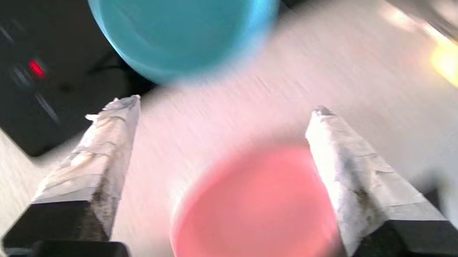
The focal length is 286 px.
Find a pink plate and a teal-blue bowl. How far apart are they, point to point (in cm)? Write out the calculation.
Pink plate: at (253, 209), depth ≈ 34.1 cm
Teal-blue bowl: at (179, 15), depth ≈ 23.9 cm
Difference in the image plane ≈ 20.9 cm
Depth difference = 34.1 - 23.9 = 10.2 cm
Distance = √(difference in the image plane² + depth difference²) = √(20.9² + 10.2²) = 23.3 cm
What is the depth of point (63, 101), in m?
0.248
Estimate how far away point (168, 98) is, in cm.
26.8
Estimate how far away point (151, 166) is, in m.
0.293
